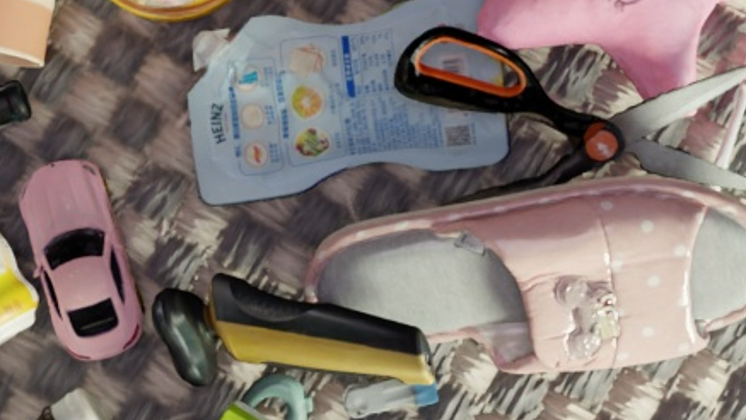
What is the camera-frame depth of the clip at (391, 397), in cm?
93.5
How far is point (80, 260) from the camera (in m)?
0.919
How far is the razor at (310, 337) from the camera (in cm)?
89.8
